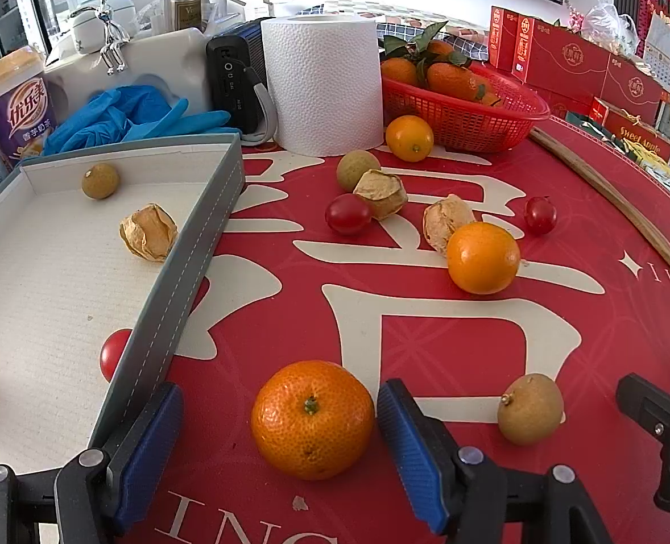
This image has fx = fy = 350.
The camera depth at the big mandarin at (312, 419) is 3.6 inches.
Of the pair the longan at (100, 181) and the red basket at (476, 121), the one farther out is the red basket.
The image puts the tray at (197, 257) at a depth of 5.8 inches.
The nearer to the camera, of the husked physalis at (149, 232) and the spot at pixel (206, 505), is the spot at pixel (206, 505).
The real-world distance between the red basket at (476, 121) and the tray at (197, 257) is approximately 8.2 inches.
